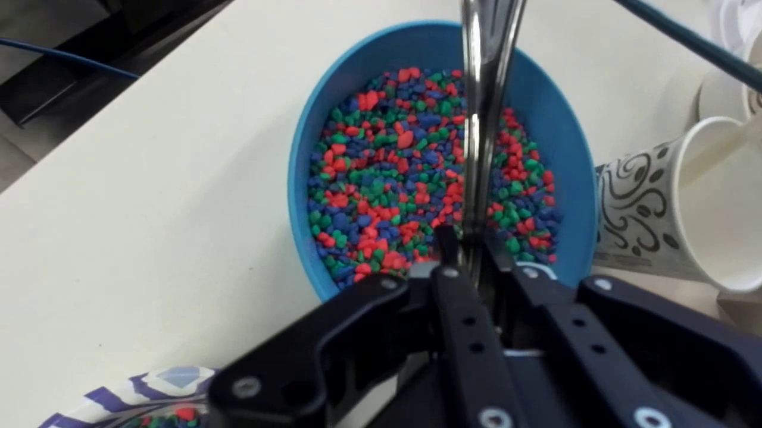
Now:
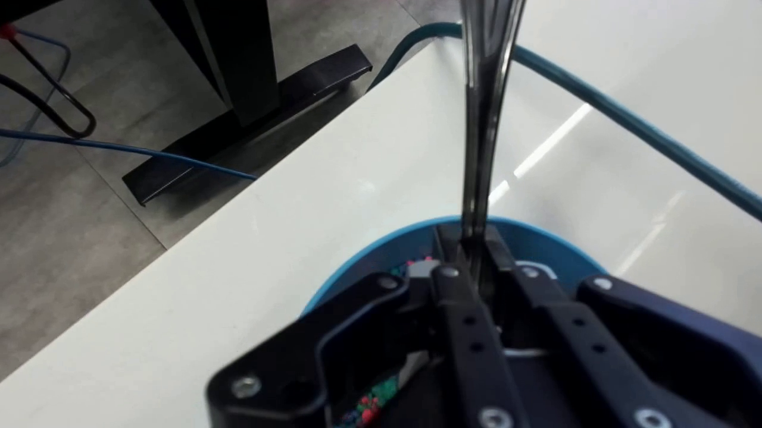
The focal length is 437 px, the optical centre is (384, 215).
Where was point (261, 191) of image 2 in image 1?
[226, 22]
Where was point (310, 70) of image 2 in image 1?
out of view
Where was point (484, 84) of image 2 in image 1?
moved
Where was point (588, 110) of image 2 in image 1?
out of view
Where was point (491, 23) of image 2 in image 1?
moved
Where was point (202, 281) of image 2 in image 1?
[180, 108]
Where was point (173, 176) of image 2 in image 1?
[54, 92]
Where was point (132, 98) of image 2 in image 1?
out of view
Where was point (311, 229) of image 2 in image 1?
[280, 61]
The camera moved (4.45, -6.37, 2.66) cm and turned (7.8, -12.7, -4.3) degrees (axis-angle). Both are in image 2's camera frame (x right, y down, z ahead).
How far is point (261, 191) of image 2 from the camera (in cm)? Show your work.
In image 1: (226, 22)
Lens distortion: small
With the camera's turn undone = (226, 22) rotated by (-7.8, 12.7, 4.3) degrees = (345, 90)
Parallax in y = 90 - 191 = -101 px
Pixels from centre = 90 - 215 = -125 px
Depth = (focal length * move down - pixels from centre * move ahead) / parallax = (437 * (-6.37) - (-125) * 2.66) / (-101) = (-2783.69 - (-332.5)) / (-101) = -2451.19 / (-101) = 24.3 cm
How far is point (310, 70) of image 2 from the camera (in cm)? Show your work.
In image 1: out of view, so can't triangulate
Estimated depth: about 103.5 cm
